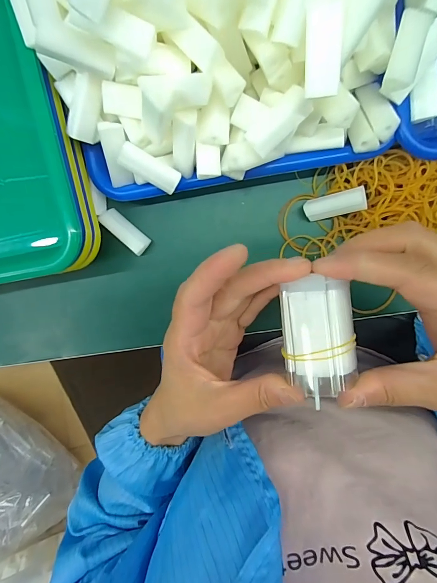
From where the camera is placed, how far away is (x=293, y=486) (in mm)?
221

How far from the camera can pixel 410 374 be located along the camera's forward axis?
0.561 feet

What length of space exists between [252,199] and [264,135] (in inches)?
2.96

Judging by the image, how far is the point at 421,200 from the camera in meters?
0.249

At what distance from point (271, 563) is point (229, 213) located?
0.244m

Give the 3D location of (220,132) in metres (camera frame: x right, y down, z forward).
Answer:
(0.002, -0.113, 0.231)

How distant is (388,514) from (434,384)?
8.8 centimetres

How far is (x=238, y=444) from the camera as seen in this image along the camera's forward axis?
0.792 ft

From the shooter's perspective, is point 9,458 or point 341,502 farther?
point 9,458

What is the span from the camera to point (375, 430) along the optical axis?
24.5cm

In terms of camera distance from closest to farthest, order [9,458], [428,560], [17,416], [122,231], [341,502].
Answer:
1. [428,560]
2. [341,502]
3. [122,231]
4. [9,458]
5. [17,416]

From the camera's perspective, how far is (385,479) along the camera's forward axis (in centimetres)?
21.0

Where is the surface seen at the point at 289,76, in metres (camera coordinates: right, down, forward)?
(0.047, -0.141, 0.215)

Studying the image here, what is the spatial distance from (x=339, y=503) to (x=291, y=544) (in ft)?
0.127

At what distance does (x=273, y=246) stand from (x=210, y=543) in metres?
0.217

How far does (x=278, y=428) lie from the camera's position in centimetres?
26.8

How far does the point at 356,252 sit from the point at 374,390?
0.072m

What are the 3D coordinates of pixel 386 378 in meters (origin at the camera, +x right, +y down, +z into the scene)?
(0.088, 0.045, 0.170)

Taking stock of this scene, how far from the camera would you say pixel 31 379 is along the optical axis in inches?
22.59

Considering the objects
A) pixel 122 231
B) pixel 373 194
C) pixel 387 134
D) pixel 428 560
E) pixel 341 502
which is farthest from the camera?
pixel 122 231

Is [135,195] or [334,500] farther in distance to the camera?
[135,195]

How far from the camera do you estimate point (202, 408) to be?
201 mm
